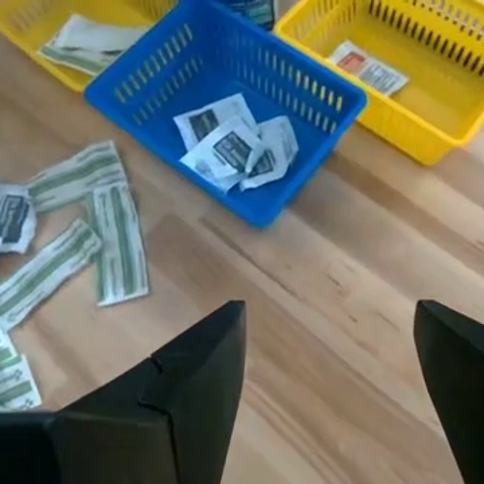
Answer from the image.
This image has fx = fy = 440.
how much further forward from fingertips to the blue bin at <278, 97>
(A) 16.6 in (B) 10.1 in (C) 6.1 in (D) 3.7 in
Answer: (B)
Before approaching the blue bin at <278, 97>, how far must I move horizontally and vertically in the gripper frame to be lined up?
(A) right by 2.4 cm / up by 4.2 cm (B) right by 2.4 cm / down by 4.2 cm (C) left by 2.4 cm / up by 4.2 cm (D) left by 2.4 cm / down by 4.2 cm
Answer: (C)
